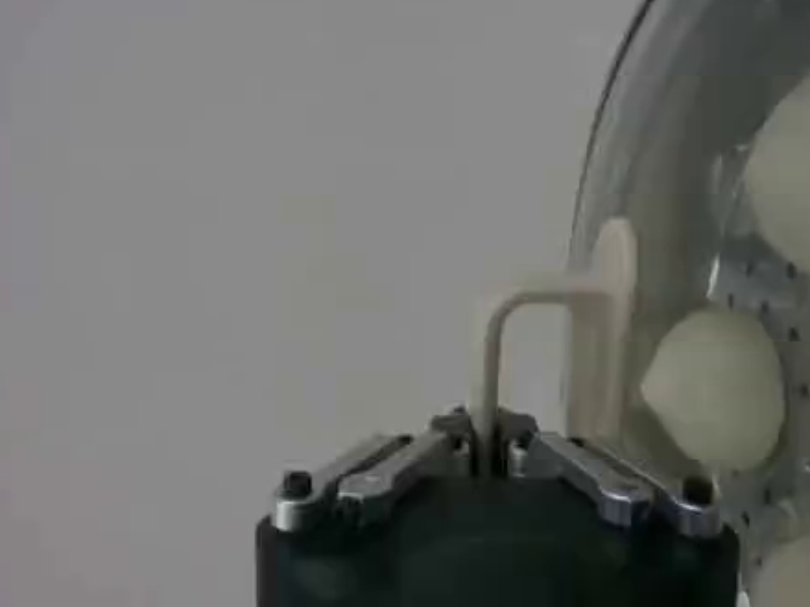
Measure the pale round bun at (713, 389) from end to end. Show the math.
Actual span ≈ 7.0 cm
Edges: (713, 310), (713, 465)
Span in the image = 465 - 310 = 155 px
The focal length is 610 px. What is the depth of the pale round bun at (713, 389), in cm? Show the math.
Distance from the camera = focal length × actual span / span in the image = 610 × 7.0 / 155 = 27.5 cm
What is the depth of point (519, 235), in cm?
51.9
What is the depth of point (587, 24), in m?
0.491
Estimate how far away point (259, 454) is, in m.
0.537
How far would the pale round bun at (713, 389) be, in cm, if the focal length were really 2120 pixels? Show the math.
Distance from the camera = focal length × actual span / span in the image = 2120 × 7.0 / 155 = 95.7 cm
